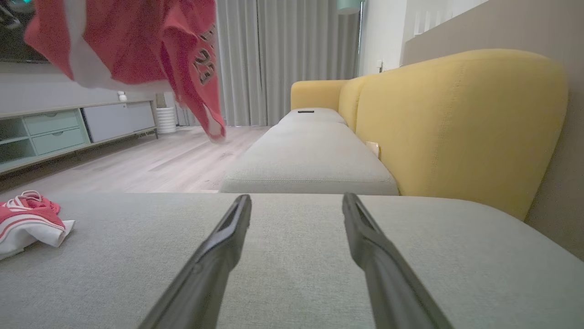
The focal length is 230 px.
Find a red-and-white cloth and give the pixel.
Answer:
(27, 221)

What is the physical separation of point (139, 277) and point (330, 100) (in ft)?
9.440

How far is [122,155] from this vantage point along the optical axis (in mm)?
2263

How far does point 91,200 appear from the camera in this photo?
0.473m

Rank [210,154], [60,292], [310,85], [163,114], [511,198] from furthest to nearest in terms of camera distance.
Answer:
[163,114] > [310,85] > [210,154] > [511,198] > [60,292]

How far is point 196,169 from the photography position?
5.998 ft

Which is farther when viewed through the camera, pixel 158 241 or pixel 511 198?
pixel 511 198

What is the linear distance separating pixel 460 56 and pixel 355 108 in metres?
1.154

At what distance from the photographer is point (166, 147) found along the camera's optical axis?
2543 mm

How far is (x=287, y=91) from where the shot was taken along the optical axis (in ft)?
12.266

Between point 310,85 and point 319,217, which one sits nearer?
point 319,217

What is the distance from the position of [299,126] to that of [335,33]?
2855 mm

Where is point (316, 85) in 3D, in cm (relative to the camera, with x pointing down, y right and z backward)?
(-121.7, 30.7, -281.9)

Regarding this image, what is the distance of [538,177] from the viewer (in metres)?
0.539

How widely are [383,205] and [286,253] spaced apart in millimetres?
233

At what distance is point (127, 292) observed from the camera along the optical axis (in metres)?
0.244

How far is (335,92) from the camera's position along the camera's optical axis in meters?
2.767

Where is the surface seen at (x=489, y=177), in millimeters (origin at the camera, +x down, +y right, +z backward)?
(-12, 491, -546)
